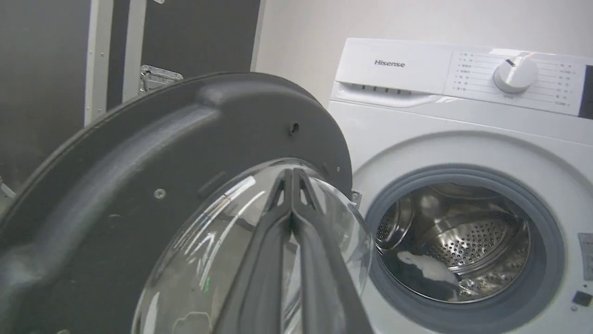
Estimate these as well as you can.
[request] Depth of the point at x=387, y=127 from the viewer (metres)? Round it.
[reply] The camera is 0.42 m from the point at x=387, y=127.
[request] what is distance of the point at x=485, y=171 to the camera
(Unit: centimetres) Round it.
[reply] 38 cm or so.
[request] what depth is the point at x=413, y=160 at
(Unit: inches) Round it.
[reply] I'd say 16 in.
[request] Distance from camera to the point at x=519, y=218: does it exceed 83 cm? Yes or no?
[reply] No
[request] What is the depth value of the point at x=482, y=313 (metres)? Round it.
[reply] That's 0.42 m.
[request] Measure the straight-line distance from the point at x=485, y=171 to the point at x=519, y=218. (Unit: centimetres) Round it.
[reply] It's about 12 cm.
